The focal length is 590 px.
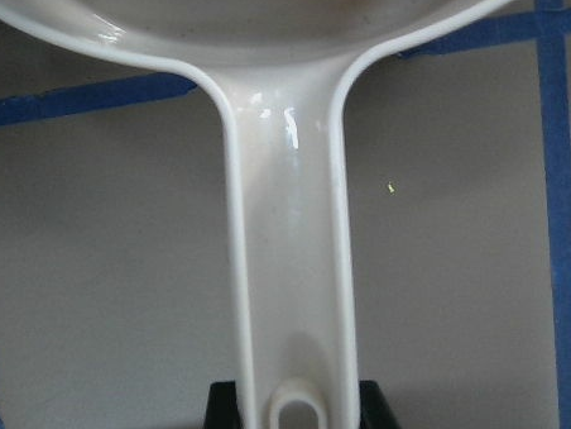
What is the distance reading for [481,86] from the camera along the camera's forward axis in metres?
0.219

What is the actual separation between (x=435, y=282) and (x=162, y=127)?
121mm

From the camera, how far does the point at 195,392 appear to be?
0.782ft

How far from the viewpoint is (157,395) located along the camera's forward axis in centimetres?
23.8

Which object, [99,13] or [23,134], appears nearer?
[99,13]

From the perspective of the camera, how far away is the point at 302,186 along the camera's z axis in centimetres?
14.1

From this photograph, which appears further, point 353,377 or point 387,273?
point 387,273

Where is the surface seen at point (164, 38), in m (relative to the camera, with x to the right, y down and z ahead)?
(-0.038, -0.055, 0.180)

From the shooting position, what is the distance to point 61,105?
21.6cm

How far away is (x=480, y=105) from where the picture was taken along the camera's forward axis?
22.0 cm

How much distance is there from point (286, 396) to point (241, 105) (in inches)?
2.72

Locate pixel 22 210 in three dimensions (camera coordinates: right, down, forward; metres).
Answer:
(-0.102, -0.001, 0.223)

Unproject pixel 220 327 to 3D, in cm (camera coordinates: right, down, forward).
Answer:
(-2.6, 4.5, 23.3)

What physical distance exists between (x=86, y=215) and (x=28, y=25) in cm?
9.8

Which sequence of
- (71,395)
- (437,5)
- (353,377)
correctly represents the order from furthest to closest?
(71,395) > (437,5) > (353,377)

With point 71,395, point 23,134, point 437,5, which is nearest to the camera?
point 437,5

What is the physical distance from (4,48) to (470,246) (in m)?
0.191

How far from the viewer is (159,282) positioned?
229 mm

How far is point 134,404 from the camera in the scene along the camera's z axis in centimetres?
23.9

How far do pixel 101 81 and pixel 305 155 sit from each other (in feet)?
0.359

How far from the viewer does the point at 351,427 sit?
12.9cm

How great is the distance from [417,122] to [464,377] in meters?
0.104

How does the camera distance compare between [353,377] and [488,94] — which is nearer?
[353,377]
